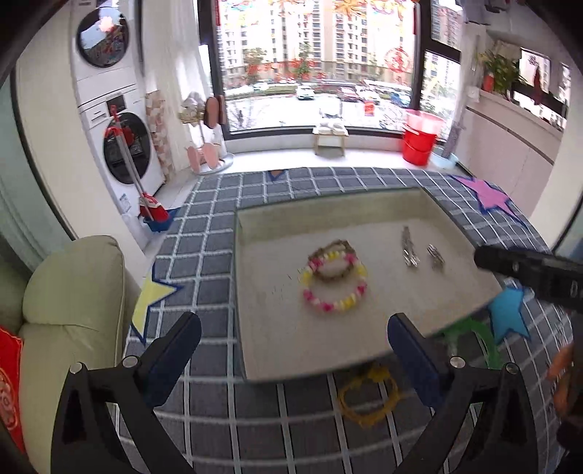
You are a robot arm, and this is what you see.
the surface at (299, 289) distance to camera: 23 cm
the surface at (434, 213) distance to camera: 29 cm
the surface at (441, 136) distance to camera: 166 cm
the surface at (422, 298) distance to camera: 21 cm
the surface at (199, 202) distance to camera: 35 cm
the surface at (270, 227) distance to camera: 30 cm
